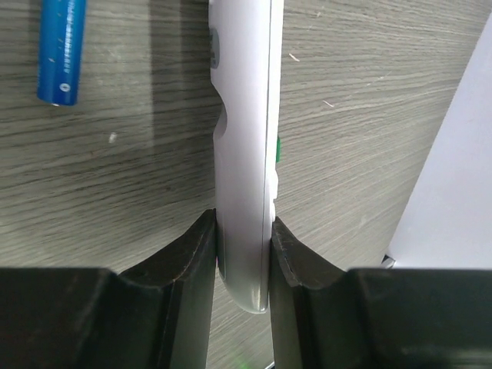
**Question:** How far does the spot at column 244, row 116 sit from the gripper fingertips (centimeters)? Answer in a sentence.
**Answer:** From the end effector fingertips to the spot at column 244, row 116 it is 6.5 cm.

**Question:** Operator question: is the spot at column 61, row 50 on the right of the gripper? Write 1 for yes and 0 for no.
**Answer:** 0

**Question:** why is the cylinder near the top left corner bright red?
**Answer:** it isn't red, that cylinder is blue.

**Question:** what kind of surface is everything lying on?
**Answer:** a greyish wood-grain surface

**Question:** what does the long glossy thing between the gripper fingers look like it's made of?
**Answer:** smooth, shiny plastic

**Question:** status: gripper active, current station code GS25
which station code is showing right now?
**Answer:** the current station code is GS25.

